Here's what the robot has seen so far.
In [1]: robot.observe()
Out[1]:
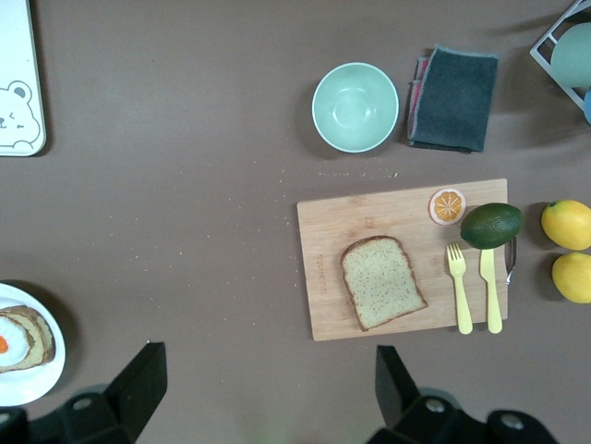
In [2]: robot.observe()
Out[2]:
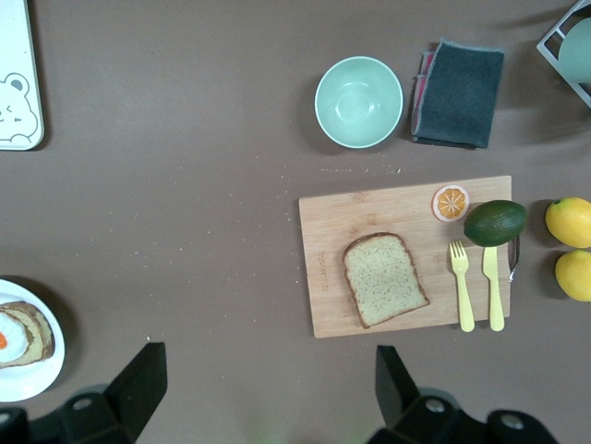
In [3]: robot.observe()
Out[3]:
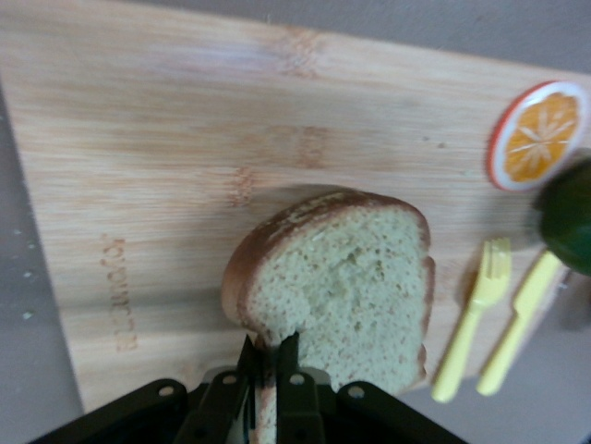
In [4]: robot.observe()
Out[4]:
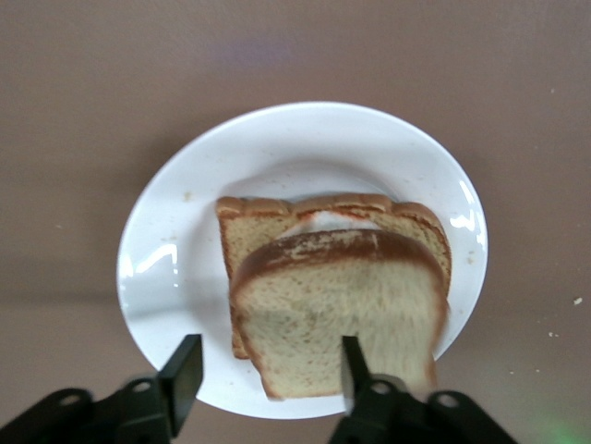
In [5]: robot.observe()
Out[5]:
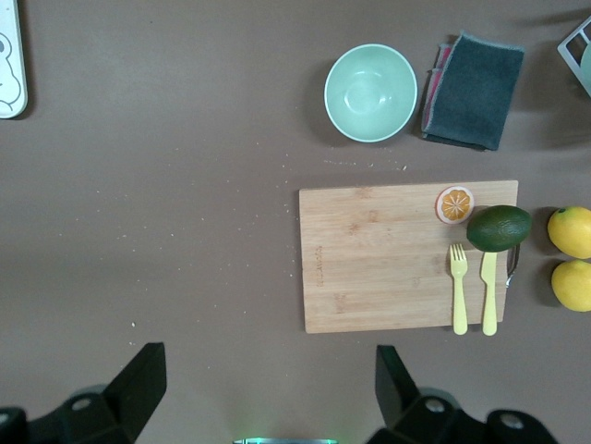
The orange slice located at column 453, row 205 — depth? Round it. 0.53m.
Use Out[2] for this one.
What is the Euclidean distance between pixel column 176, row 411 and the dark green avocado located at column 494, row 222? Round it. 0.62m.
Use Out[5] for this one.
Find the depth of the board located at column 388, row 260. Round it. 0.56m.
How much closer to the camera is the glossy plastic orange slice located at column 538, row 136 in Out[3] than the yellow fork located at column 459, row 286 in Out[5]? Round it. 0.38m.
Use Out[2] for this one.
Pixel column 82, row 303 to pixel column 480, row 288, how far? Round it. 0.67m.
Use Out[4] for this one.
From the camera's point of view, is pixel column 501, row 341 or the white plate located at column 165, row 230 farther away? Pixel column 501, row 341.
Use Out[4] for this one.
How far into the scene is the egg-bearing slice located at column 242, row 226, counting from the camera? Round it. 0.20m.
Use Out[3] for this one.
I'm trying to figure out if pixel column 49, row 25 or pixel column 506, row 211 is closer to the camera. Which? Pixel column 49, row 25.
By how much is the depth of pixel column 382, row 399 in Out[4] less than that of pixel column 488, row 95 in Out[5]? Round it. 0.39m.
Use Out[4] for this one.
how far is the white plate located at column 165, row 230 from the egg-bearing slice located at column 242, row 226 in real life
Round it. 0.04m.
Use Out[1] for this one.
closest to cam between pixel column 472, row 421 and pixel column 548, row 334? Pixel column 472, row 421.
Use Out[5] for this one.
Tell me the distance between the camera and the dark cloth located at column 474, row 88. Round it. 0.49m.
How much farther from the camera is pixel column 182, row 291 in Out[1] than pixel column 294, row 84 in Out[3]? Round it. 0.46m.
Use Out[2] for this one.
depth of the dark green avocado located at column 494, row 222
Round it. 0.50m.
